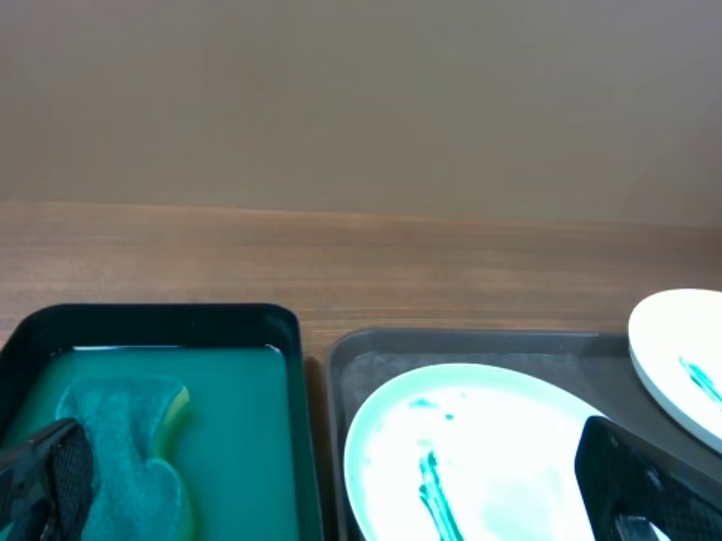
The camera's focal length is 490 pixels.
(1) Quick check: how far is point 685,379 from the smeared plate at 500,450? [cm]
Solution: 17.4 cm
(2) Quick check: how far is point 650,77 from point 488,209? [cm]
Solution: 23.3 cm
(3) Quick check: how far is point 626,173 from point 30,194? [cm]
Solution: 73.0 cm
